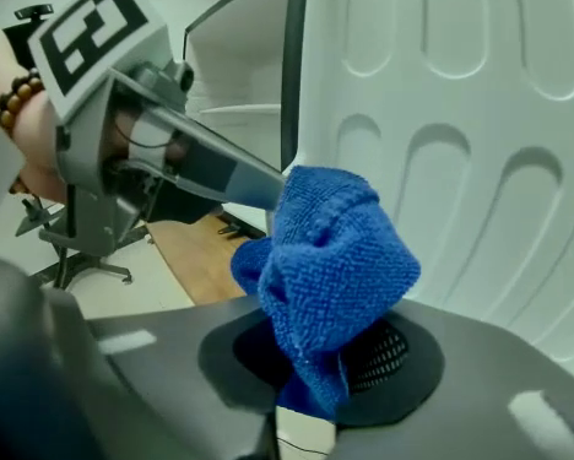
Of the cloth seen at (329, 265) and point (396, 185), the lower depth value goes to the cloth seen at (329, 265).
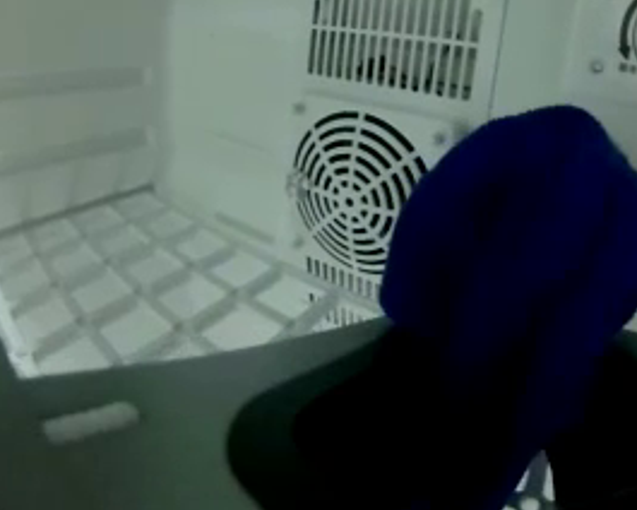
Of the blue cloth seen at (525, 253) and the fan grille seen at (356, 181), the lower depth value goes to the blue cloth.
